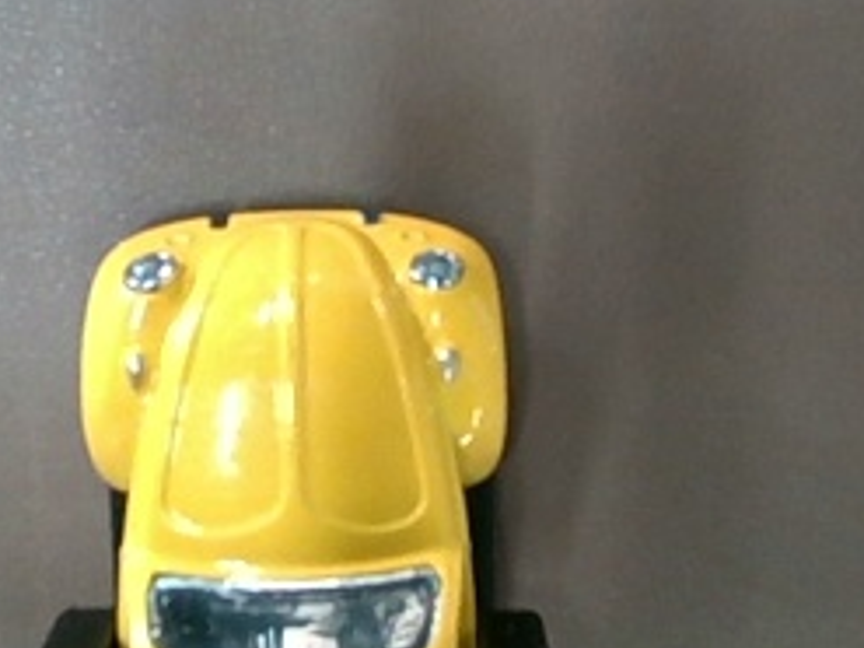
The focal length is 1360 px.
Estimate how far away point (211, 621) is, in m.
0.138
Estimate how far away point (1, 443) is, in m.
0.163
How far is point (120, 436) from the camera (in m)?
0.150
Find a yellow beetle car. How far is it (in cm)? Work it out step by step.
Pixel: (295, 408)
Endpoints: (117, 602), (473, 602)
Size in pixels = 473 − 117 = 356 px
Physical size ≈ 3.7 cm
Depth = focal length × physical size / size in pixels = 1360 × 3.7 / 356 = 14.1 cm
